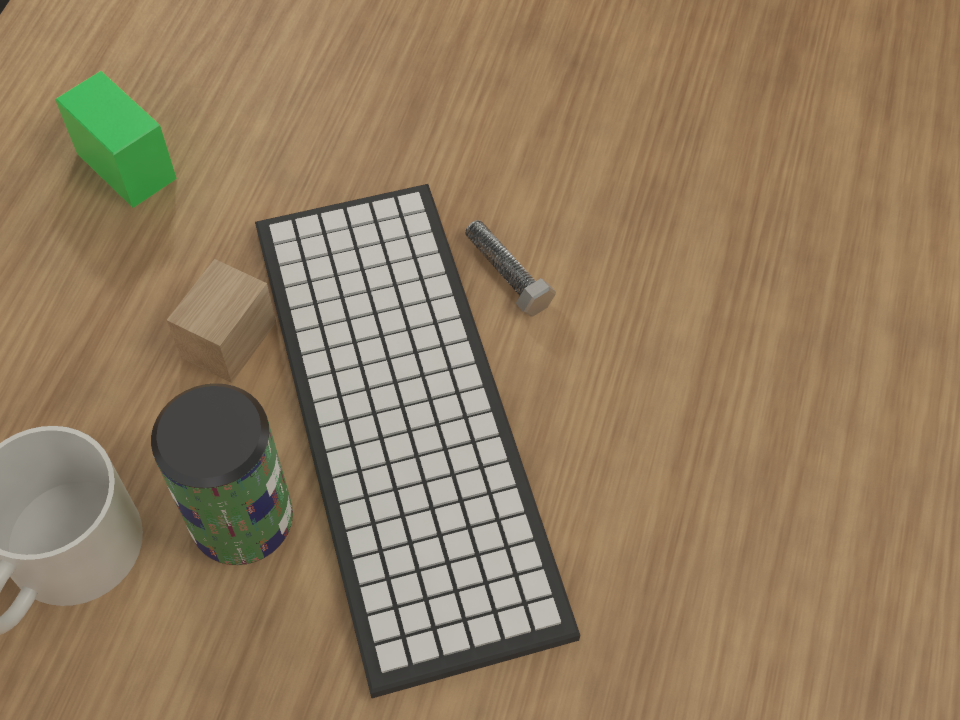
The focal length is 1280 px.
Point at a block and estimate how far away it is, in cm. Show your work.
Pixel: (222, 320)
Opposite edges: (191, 362), (253, 277)
Apparent size = √((253 − 191)² + (362 − 277)²) = 105 px
True size ≈ 7.3 cm
Distance from the camera = focal length × true size ÷ apparent size = 1280 × 7.3 ÷ 105 = 89.0 cm
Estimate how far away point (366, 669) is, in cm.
75.6
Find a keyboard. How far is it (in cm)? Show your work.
Pixel: (411, 444)
Opposite edges: (313, 460), (504, 412)
Apparent size = √((504 − 313)² + (460 − 412)²) = 197 px
True size ≈ 12.8 cm
Distance from the camera = focal length × true size ÷ apparent size = 1280 × 12.8 ÷ 197 = 83.2 cm
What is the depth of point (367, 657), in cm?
75.8
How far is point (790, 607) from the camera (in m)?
0.791
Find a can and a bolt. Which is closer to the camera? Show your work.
Can: pixel (223, 472), depth ≈ 70.0 cm
Bolt: pixel (511, 270), depth ≈ 89.6 cm
Comparison: 70.0 < 89.6
Closer to the camera: can
